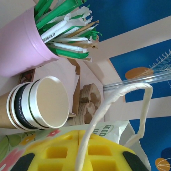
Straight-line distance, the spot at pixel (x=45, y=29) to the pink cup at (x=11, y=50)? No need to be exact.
approx. 3 inches

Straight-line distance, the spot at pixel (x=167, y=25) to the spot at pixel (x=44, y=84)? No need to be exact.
approx. 23 inches

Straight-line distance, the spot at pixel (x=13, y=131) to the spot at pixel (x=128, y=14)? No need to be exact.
approx. 21 inches

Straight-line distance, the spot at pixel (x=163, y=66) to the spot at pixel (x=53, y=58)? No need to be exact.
approx. 29 inches

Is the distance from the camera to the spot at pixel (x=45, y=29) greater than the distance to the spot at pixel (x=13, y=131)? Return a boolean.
false

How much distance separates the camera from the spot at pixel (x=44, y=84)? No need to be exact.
approx. 9 inches

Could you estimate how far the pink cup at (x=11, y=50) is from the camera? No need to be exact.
approx. 10 inches

